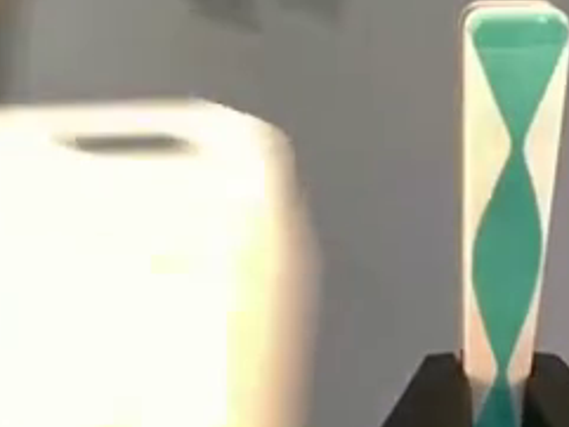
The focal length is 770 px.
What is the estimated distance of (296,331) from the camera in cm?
33.7

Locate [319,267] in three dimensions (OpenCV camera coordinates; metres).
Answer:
(0.017, 0.025, 0.348)

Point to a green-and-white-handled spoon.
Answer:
[504,213]

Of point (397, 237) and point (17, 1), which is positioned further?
point (17, 1)

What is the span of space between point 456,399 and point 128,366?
0.28 metres

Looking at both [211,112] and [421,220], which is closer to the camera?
[211,112]

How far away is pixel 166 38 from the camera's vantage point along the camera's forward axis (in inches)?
17.03

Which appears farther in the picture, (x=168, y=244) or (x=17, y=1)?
(x=17, y=1)

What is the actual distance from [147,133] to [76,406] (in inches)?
5.04

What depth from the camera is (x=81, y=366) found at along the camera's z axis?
14.05 inches

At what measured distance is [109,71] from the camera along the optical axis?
0.43 meters

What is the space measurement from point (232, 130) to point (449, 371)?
206 mm

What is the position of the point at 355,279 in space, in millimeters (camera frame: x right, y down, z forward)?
(32, 29, 341)

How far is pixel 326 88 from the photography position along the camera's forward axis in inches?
15.37

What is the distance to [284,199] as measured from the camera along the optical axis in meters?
0.37

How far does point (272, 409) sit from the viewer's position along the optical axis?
1.066 feet

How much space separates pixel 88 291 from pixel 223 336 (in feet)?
0.23

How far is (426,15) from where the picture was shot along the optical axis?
1.289ft
